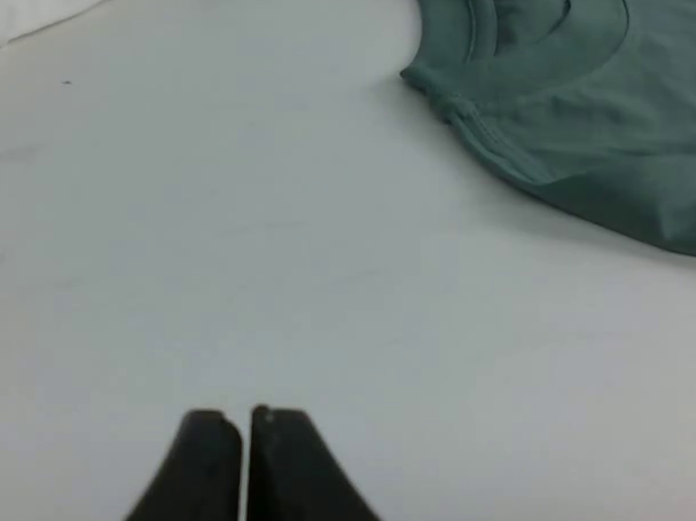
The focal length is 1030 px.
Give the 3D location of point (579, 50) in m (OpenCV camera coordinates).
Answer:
(0.090, -0.082, 0.417)

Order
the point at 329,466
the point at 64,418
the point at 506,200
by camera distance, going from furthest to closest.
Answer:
the point at 506,200
the point at 64,418
the point at 329,466

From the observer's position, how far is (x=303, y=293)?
12.49 inches

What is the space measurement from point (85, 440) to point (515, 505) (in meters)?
0.112

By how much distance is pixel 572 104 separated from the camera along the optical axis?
39.2 centimetres

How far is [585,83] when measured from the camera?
15.88 inches

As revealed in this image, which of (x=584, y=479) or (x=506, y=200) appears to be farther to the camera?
(x=506, y=200)

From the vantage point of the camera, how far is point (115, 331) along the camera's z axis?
0.301 metres

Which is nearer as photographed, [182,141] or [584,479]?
[584,479]

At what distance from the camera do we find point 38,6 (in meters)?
0.407

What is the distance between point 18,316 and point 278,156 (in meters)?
0.112

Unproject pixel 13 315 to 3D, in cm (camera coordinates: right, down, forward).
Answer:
(-10.0, 1.7, 30.2)

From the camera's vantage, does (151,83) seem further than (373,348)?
Yes

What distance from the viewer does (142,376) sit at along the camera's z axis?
29.0cm

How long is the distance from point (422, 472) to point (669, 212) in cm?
12.8

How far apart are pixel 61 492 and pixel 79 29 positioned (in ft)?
0.737

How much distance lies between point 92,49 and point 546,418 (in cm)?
23.3

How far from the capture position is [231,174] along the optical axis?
1.171 feet

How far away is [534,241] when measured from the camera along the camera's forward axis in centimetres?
34.2

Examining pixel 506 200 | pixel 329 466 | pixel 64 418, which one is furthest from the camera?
pixel 506 200

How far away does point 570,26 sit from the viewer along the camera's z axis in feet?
1.403

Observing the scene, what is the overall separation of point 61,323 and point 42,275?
0.022 metres

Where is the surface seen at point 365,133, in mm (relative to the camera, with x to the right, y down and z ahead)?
(6, -46, 379)
